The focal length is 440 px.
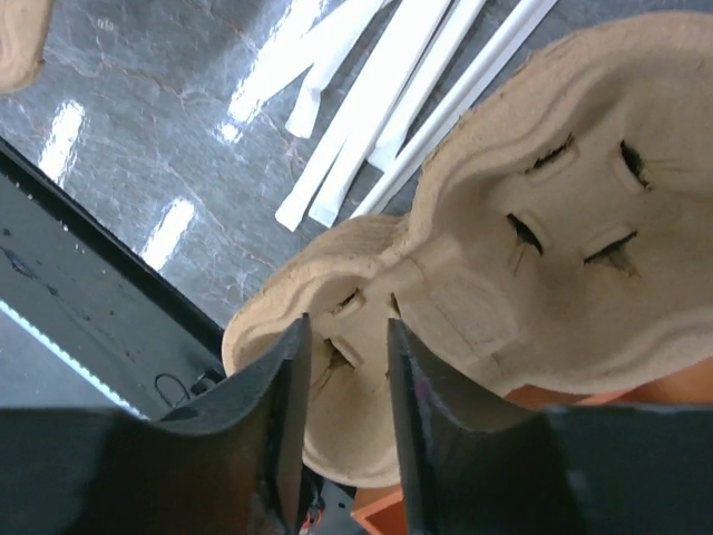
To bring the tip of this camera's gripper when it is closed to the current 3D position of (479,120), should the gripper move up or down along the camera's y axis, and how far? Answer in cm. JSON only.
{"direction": "up", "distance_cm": 6.4}

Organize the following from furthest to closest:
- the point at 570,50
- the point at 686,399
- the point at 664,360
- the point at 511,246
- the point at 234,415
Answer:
the point at 686,399
the point at 511,246
the point at 664,360
the point at 570,50
the point at 234,415

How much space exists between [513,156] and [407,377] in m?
0.076

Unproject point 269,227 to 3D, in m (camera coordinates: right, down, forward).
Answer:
(-0.052, -0.024, 0.264)

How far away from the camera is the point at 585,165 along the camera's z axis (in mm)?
154

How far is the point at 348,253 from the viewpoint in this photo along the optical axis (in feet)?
0.525

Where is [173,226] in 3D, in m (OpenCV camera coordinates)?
(-0.119, -0.027, 0.284)

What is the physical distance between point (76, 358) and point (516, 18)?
0.403 m

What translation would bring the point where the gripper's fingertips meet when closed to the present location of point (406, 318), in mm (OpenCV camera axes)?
(21, -3, 10)

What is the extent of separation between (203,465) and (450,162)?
0.110m

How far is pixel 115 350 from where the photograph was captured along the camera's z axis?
0.350m

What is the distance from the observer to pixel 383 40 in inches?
7.77

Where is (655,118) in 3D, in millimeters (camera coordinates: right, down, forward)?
(91, -45, 131)

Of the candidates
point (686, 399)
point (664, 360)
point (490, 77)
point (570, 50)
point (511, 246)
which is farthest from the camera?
point (686, 399)

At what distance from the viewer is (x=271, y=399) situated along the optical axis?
8.4cm

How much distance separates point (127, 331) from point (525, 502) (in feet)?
1.169

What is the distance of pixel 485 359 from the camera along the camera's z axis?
0.154 meters

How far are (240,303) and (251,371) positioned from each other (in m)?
0.205

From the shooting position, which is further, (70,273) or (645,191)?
(70,273)

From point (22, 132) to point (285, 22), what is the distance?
20.2 centimetres

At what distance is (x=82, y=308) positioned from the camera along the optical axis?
1.115 feet

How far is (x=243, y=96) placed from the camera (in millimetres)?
234

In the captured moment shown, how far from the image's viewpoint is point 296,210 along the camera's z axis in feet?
0.823

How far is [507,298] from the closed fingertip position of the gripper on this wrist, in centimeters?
5.5

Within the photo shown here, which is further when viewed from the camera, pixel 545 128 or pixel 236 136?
pixel 236 136

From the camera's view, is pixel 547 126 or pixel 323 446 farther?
pixel 323 446

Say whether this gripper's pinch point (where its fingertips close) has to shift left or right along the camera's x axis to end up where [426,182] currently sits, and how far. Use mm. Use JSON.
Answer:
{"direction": "right", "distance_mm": 25}
